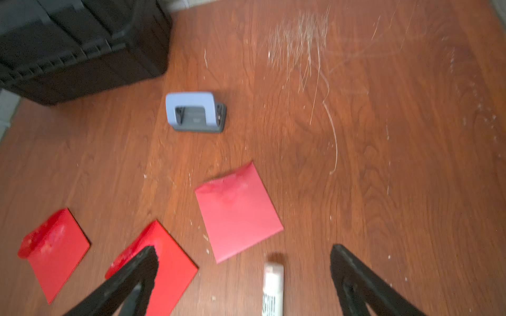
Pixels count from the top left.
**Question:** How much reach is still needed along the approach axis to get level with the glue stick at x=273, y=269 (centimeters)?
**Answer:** 7.5 centimeters

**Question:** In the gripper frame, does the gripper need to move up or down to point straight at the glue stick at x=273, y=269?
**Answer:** down

